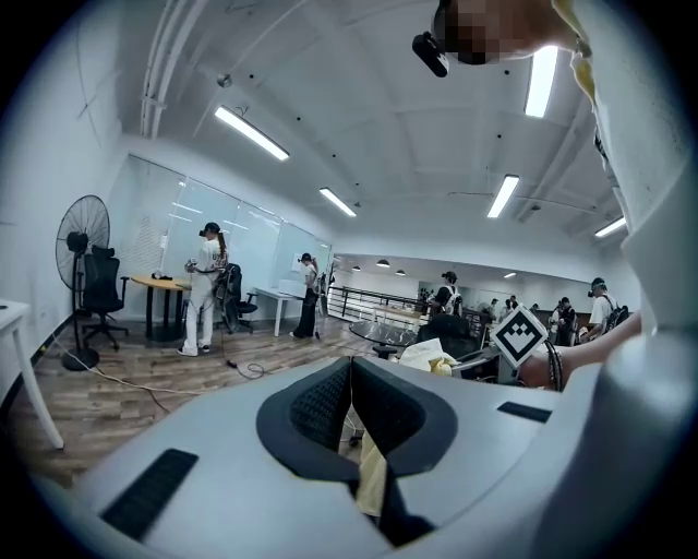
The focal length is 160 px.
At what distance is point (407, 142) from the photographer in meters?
2.795

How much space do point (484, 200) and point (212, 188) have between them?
6.679 m

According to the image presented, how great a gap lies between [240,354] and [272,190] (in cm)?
394.3

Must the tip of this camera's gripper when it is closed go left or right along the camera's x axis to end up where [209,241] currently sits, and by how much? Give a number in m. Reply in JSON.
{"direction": "left", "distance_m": 1.729}

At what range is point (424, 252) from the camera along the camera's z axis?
4977 mm

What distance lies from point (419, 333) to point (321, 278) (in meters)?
2.343

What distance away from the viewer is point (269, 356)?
2186mm

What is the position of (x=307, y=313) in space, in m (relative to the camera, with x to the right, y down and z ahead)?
(-0.918, 0.758, 3.414)

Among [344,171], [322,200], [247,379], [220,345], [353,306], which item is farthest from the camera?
[353,306]

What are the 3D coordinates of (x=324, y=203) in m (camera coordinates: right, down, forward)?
(-0.850, -2.505, 5.175)

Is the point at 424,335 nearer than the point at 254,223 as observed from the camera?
Yes

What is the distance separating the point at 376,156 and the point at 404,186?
127.4 centimetres

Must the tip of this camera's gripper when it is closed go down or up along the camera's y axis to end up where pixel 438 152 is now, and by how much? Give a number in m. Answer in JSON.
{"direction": "up", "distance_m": 2.778}

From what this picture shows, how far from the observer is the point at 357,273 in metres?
7.252

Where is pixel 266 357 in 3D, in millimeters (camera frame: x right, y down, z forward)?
(-1217, 1157, 2120)

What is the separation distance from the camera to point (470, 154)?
2.475m

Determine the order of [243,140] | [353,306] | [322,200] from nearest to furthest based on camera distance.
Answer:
[243,140]
[322,200]
[353,306]

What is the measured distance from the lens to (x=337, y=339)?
12.291 feet

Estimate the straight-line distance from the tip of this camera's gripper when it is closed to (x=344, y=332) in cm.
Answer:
454.7

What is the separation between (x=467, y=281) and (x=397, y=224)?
373.7 centimetres

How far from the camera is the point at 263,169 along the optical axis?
347.0 centimetres

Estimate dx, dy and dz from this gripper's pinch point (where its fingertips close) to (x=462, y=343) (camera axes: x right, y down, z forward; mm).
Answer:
(998, 525, 1131)

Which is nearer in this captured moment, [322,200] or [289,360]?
[289,360]

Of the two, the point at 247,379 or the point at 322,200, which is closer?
the point at 247,379

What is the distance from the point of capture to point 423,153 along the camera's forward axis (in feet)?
9.680

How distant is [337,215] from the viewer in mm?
6397

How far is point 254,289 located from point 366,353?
9.890ft
